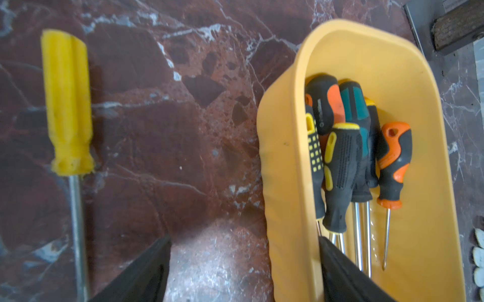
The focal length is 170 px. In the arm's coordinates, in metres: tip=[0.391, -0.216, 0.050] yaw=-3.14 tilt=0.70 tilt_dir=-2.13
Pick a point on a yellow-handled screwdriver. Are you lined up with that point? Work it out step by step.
Yellow-handled screwdriver: at (66, 104)
Where the gripper would land if lowered straight down: (220, 226)
Error right in the picture ≈ -0.087 m
Error up in the picture ≈ 0.071 m
Picture right, in the arm's axes = (cos(yaw), sin(yaw)) = (cos(-3.14), sin(-3.14)) = (-1.000, -0.002)
Picture up, in the arm's axes = (-sin(yaw), cos(yaw)) = (0.002, -1.000)
Move = error right × picture right + error up × picture up = -0.087 × (-1.000, -0.002) + 0.071 × (0.002, -1.000) = (0.087, -0.071) m
Target = tip + move = (0.391, -0.216) + (0.087, -0.071) = (0.478, -0.287) m
Length of the move = √(0.087² + (-0.071)²) = 0.112 m
Lined up (within 0.02 m)? 0.112 ≥ 0.02, so no
